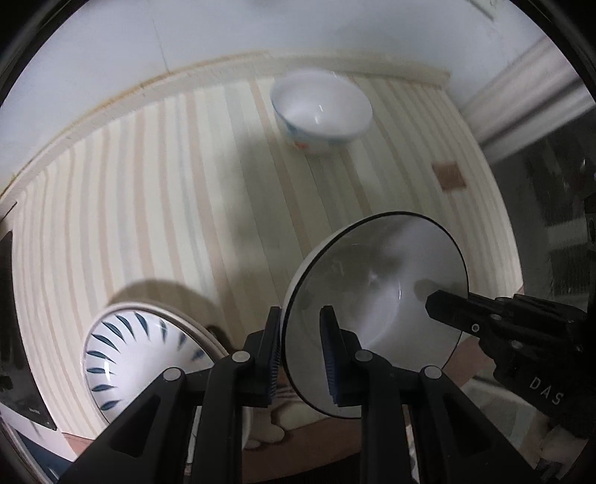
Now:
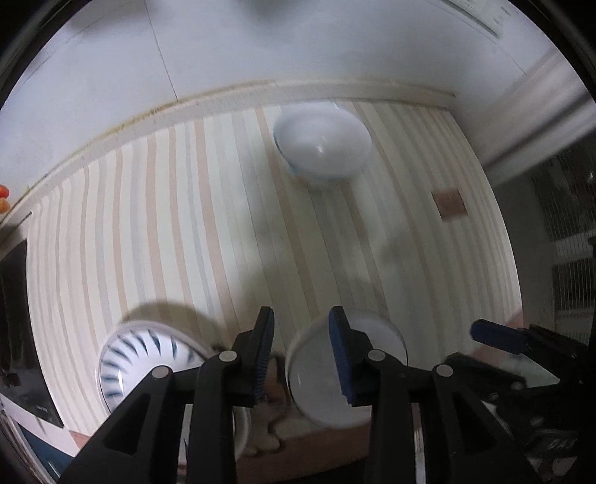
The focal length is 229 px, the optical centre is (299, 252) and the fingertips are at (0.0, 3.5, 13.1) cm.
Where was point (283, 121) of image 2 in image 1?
[280, 87]
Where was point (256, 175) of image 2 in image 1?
[252, 148]
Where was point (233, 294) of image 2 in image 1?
[228, 270]
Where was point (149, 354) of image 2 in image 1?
[137, 339]
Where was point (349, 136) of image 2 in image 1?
[349, 101]
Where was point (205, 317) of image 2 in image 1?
[198, 296]
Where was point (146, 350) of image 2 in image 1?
[133, 335]
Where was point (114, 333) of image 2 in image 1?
[99, 319]
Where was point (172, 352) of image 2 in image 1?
[162, 335]
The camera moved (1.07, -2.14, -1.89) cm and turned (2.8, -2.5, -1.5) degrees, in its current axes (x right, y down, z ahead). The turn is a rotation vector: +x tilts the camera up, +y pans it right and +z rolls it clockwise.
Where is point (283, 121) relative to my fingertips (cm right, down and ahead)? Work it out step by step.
In image 1: (280, 87)
Lens distortion: too large to triangulate
Estimated depth ≈ 26.6 cm
Right of the camera ≈ -2.1 cm
Down from the camera ≈ -17.2 cm
Offset = (right, down, depth) - fingertips = (-2.1, -17.2, 26.6) - (0.0, 3.5, 13.1) = (-2.1, -20.7, 13.5) cm
If I closed now, would that point be between the fingertips? no
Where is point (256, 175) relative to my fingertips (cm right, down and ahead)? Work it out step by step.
In image 1: (252, 148)
Lens distortion: too large to triangulate
Estimated depth ≈ 27.5 cm
Right of the camera ≈ -5.4 cm
Down from the camera ≈ -9.8 cm
Offset = (right, down, depth) - fingertips = (-5.4, -9.8, 27.5) - (0.0, 3.5, 13.1) = (-5.4, -13.3, 14.4) cm
If I closed now, would that point be between the fingertips? no
